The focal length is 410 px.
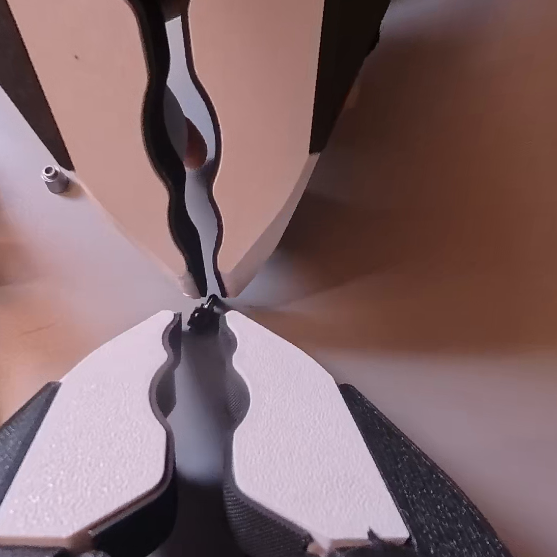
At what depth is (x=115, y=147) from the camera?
0.336 feet

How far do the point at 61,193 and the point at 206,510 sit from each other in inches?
5.21

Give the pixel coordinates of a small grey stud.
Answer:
(52, 176)

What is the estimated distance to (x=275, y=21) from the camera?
0.090m

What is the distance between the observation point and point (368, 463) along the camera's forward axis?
0.076m

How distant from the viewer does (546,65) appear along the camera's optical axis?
203mm

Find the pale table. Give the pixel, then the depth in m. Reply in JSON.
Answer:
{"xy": [427, 226], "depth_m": 0.170}

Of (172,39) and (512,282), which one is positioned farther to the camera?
(172,39)

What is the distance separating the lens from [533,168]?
0.184m

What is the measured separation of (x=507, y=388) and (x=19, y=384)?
168 mm

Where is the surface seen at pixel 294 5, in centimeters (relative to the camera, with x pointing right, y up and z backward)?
(0.1, 5.1, -8.9)

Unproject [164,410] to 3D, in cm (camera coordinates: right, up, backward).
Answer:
(-2.9, -3.4, -9.7)

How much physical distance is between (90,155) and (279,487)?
0.090 m

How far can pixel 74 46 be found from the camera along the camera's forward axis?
90 millimetres

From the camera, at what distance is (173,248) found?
11.9cm

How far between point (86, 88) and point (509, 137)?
6.28 inches

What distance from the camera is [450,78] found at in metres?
0.197
